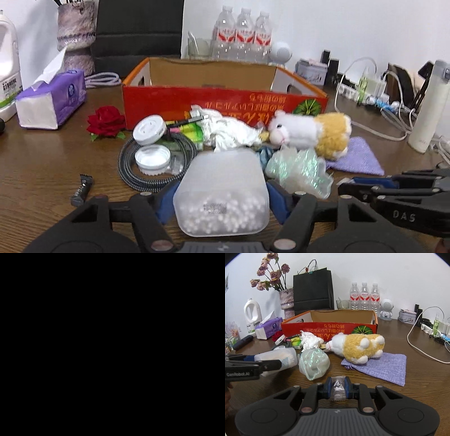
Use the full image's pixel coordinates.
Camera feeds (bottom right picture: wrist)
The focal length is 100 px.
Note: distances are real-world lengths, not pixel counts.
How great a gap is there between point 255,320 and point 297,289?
1.082ft

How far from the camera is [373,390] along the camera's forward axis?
0.088 meters

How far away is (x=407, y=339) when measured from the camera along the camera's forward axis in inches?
13.44

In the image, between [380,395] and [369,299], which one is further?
[369,299]

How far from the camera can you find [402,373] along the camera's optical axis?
187mm

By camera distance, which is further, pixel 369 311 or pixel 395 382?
pixel 369 311

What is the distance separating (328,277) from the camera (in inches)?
19.13

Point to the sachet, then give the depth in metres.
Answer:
(338,391), 0.117 metres

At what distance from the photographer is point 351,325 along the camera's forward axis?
0.276 meters

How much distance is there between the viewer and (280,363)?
0.163 metres

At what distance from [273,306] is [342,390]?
1.030 meters

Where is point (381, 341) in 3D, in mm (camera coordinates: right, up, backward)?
(95, 28, -214)

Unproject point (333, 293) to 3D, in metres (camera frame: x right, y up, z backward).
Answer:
(-0.029, 0.411, -0.628)

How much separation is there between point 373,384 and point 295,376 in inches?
6.35

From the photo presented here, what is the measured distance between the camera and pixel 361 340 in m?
0.198

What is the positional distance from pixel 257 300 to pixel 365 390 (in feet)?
4.240

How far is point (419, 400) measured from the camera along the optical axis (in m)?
0.134

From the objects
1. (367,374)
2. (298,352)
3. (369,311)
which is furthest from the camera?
(369,311)
